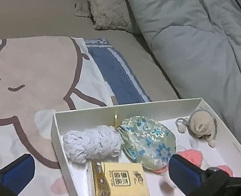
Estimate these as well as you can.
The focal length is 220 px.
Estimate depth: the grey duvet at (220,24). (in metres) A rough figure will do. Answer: 0.56 m.
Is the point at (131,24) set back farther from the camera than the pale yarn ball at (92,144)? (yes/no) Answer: Yes.
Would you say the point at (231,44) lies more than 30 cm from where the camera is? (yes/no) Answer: Yes.
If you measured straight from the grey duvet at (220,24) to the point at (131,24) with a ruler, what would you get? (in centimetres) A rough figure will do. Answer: They're about 29 cm apart.
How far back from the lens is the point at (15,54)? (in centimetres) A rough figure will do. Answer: 43 cm.
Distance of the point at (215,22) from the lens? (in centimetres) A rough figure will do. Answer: That's 57 cm.
